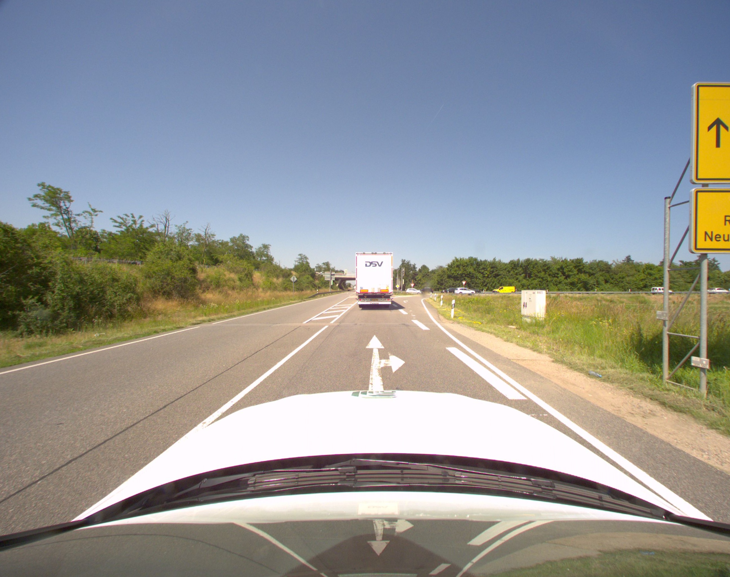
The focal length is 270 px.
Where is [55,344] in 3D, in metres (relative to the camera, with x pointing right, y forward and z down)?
(-8.81, 7.64, 1.59)

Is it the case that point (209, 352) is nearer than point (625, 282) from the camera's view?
Yes

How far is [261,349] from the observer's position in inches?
266

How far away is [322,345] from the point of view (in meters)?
7.28

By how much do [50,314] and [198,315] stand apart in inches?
306

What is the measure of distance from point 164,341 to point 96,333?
3.51 meters

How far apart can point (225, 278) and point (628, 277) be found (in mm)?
98983

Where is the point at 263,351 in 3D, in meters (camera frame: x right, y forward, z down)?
(-2.59, 6.61, 1.55)

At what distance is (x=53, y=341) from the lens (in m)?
8.06

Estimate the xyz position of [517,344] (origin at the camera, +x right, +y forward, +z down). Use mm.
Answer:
(3894, 7230, 1519)

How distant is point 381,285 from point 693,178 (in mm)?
15466

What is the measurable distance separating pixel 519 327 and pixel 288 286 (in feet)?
141

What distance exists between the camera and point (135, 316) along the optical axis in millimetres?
13459

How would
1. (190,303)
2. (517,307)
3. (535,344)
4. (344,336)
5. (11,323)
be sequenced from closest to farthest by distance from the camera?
(535,344) → (344,336) → (11,323) → (517,307) → (190,303)

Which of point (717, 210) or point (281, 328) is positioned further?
point (281, 328)

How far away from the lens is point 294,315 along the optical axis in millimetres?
15861

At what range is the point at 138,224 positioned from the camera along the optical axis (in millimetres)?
38015

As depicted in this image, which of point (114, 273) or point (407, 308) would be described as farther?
point (407, 308)

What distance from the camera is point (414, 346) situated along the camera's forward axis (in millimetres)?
6963

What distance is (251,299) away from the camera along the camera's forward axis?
26122 mm

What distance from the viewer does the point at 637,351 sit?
5.50m

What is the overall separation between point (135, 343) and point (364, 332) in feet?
22.4

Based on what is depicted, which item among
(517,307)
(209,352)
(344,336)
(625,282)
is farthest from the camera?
(625,282)
